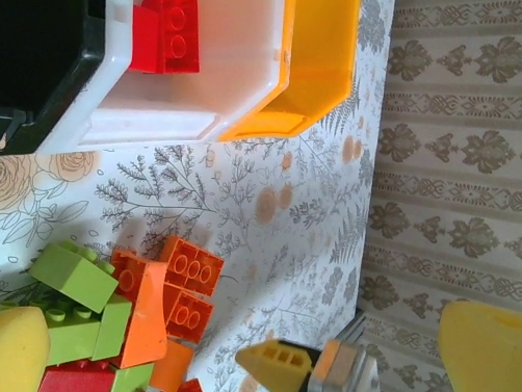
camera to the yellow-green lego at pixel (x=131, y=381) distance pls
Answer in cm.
Roughly 24.2 cm from the viewpoint.
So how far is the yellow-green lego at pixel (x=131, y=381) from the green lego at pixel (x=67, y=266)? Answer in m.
About 0.091 m, straight-line.
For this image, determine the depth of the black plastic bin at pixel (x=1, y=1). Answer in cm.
Roughly 15.7 cm.
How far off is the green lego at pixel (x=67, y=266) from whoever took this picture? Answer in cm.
Roughly 20.3 cm from the viewpoint.
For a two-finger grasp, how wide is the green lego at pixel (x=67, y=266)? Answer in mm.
That'd be about 24 mm.
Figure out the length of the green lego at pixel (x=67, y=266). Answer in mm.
Approximately 43 mm.
